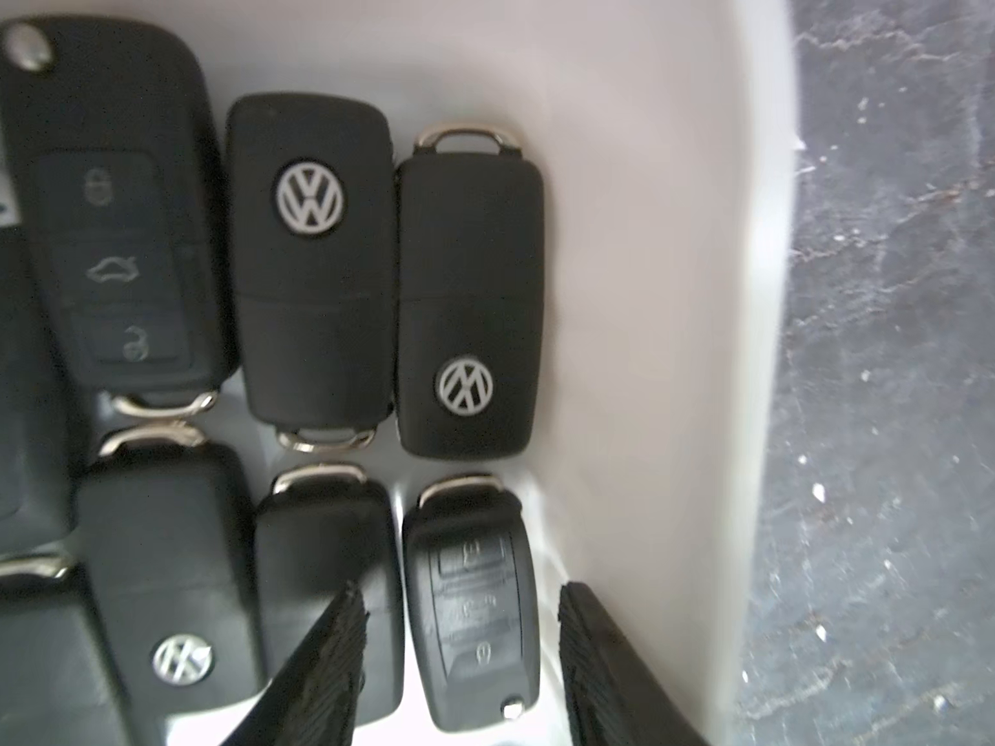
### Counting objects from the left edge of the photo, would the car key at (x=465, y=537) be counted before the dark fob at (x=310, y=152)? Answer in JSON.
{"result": "no"}

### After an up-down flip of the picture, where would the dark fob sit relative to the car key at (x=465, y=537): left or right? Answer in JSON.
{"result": "left"}

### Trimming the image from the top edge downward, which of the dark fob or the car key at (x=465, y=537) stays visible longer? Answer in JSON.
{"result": "the car key"}

